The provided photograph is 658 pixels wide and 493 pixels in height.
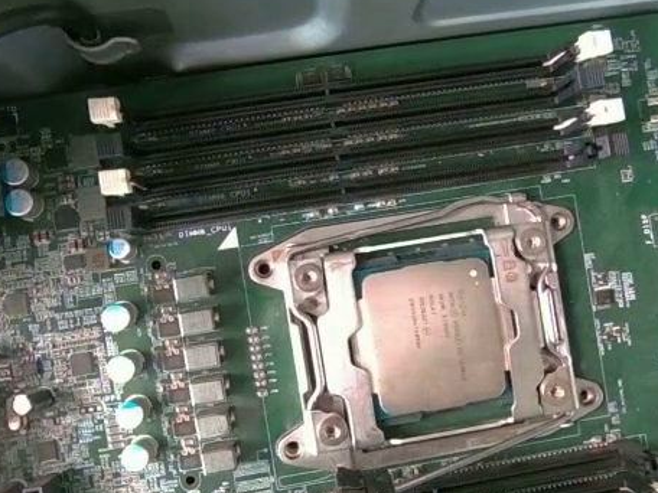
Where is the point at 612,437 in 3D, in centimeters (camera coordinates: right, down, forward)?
(9.0, 6.1, 17.8)

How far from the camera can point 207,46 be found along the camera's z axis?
17.3 centimetres

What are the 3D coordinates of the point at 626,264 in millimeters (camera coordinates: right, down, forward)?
(96, 6, 182)

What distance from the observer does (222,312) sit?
0.17 m

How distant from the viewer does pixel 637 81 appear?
0.19 m

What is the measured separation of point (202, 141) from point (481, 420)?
0.12 metres

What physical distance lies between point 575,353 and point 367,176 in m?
0.09

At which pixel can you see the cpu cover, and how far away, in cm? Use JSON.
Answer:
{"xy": [328, 361], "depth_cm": 16.9}

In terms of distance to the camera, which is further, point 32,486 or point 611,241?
point 611,241

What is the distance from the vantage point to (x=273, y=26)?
6.65 inches

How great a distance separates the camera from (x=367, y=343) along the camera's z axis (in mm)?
168

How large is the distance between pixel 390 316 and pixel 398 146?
0.171 ft

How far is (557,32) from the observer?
0.18 meters

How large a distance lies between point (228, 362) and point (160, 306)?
0.03 meters

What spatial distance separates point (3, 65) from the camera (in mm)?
156

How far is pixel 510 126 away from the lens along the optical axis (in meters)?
0.18
